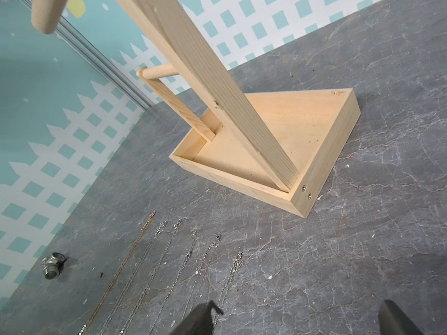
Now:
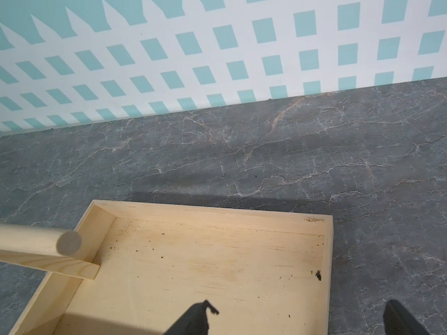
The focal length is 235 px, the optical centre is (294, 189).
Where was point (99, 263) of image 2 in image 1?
[215, 133]
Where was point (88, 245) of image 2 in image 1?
[210, 123]
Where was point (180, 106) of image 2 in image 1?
[265, 54]
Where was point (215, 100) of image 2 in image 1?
[289, 41]
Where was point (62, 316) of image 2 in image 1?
[197, 162]
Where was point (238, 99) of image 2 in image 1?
[305, 35]
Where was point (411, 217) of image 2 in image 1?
[438, 56]
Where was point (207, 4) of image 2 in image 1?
out of view
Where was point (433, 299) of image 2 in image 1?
out of view
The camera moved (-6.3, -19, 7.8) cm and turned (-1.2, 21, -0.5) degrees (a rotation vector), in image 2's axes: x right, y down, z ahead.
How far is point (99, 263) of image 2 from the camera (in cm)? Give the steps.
Match in image 1: (215, 133)
Lens distortion: small, but non-square pixels can throw off triangulation
Depth by eye ~ 29.1 cm
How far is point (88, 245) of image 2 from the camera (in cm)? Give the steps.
Match in image 1: (210, 123)
Lens distortion: small, but non-square pixels can throw off triangulation
Depth by eye ~ 28.7 cm
